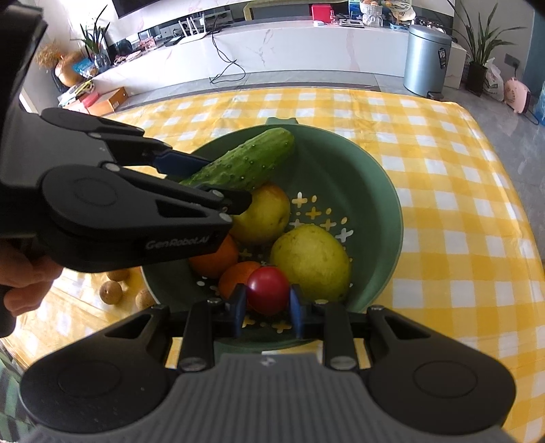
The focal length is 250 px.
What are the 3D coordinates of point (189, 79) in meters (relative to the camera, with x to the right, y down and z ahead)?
(-0.565, -1.068, 1.529)

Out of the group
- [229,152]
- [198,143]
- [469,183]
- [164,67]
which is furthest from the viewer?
[164,67]

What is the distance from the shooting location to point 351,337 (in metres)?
0.07

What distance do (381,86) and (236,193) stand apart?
1459 mm

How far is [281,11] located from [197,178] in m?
1.80

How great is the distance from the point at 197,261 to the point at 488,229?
1.045 feet

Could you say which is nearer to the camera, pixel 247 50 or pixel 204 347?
pixel 204 347

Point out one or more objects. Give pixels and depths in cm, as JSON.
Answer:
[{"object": "yellow-green pear", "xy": [312, 262], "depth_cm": 17.1}, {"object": "small round red tomato", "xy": [267, 290], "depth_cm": 13.5}, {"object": "yellow apple", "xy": [264, 215], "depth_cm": 21.2}, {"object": "green perforated plastic colander bowl", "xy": [385, 191], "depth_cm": 17.7}, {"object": "yellow-and-white checked tablecloth", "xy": [460, 211], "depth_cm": 23.5}]

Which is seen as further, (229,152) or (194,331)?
(229,152)

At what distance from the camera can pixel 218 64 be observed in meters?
1.43

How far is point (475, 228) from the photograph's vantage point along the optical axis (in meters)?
0.22

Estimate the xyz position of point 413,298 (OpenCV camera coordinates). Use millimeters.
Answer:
(129, 62, 197)

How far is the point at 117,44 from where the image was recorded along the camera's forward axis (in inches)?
59.02

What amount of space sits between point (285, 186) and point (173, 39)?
6.227 ft

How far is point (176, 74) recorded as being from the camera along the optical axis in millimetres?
1500

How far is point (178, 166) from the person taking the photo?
0.568 ft

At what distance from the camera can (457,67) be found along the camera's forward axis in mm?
1019

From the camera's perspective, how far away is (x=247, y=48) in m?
1.31
